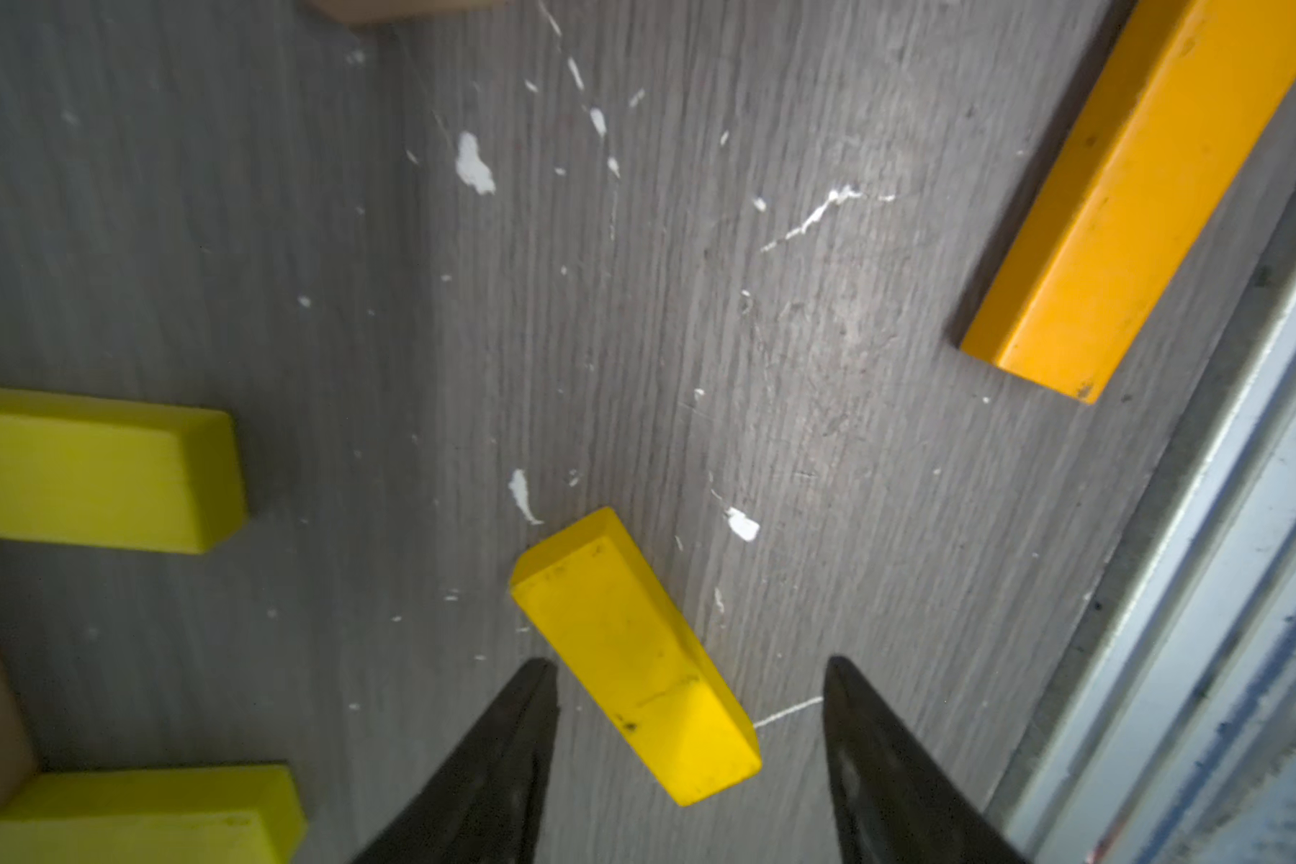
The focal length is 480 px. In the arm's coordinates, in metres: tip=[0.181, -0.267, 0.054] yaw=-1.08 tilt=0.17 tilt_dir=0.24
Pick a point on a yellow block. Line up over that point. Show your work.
Yellow block: at (631, 649)
Going straight down, the gripper lands at: (671, 559)
Error right in the image ≈ -0.011 m
Error up in the image ≈ -0.016 m
Image right, in the arm's axes = (cos(yaw), sin(yaw)) = (cos(-1.08), sin(-1.08)) = (0.471, -0.882)
Image up, in the arm's axes = (-sin(yaw), cos(yaw)) = (0.882, 0.471)
Move = error right * image right + error up * image up = -0.011 * (0.471, -0.882) + (-0.016) * (0.882, 0.471) = (-0.019, 0.002) m
Goal = tip + move = (0.181, -0.267) + (-0.019, 0.002) = (0.162, -0.265) m
Length of the move = sqrt((-0.019)^2 + 0.002^2) = 0.019 m
Lined up before the move (within 0.02 m)? 0.019 < 0.02, so yes
